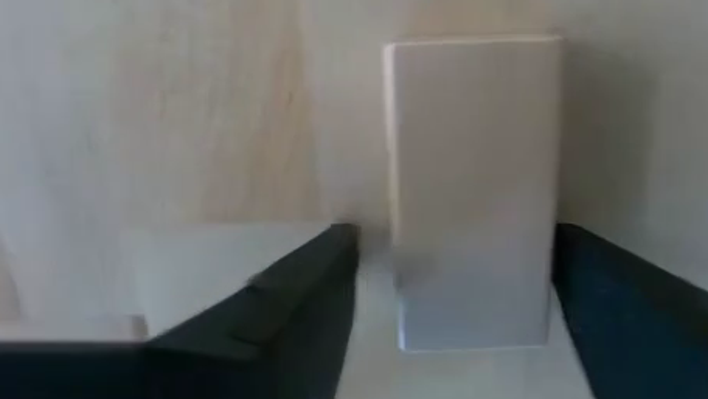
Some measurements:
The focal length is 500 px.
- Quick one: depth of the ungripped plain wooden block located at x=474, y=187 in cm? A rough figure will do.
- Around 9 cm.
